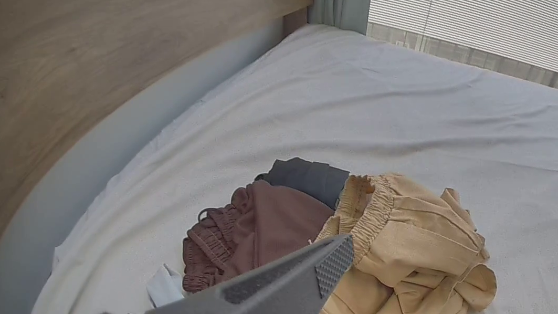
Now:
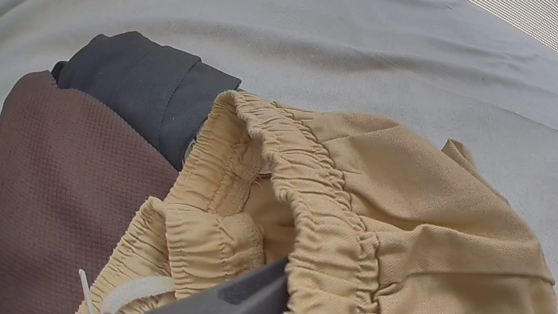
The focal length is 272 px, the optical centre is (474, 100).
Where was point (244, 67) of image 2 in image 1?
[346, 164]
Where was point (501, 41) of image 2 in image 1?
[514, 103]
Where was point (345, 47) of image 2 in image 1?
[396, 141]
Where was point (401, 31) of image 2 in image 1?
[431, 120]
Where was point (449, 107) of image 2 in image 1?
[462, 167]
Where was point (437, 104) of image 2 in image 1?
[453, 167]
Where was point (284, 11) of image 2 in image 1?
[358, 125]
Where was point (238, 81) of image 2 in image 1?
[348, 173]
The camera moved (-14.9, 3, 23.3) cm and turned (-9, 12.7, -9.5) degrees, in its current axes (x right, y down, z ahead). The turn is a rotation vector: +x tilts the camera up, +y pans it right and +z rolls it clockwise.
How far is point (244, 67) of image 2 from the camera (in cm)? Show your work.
In image 1: (346, 164)
Lens distortion: too large to triangulate
Depth ≈ 22.1 cm
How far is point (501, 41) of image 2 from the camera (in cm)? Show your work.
In image 1: (514, 103)
Lens distortion: small
With the camera's turn undone = (514, 103) rotated by (9, -12.7, 9.5) degrees = (456, 62)
Shift in x = 456 − 501 = -45 px
Pixels from centre = 456 − 474 = -18 px
Depth = (focal length × move right − pixels from centre × move ahead) / shift = (272 × (-14.9) − (-18) × 23.3) / (-45) = (-4052.8 − (-419.4)) / (-45) = -3633.4 / (-45) = 80.7 cm
